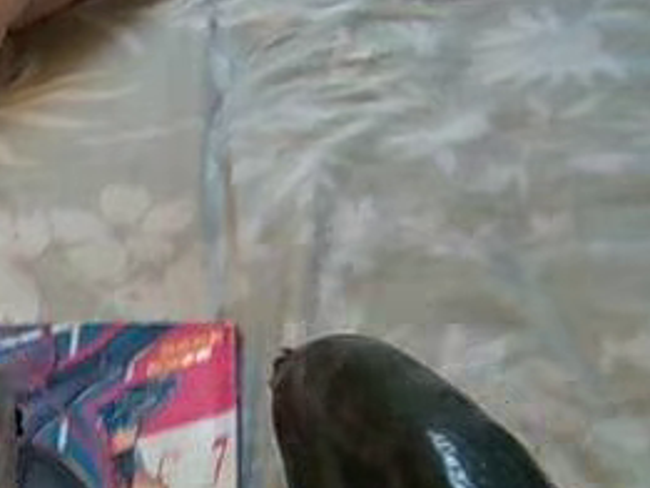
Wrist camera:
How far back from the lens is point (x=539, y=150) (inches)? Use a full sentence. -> Point (x=539, y=150) has a depth from the camera of 22 in.
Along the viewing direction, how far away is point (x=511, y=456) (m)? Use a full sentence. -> Seen from the camera, point (x=511, y=456) lies at a depth of 0.07 m.
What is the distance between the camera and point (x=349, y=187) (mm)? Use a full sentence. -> The estimated depth of point (x=349, y=187) from the camera is 542 mm.
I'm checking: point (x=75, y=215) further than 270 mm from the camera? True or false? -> True.
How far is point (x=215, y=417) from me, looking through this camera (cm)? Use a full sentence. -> Measured from the camera, point (x=215, y=417) is 41 cm away.
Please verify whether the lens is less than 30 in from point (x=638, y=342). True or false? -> True.
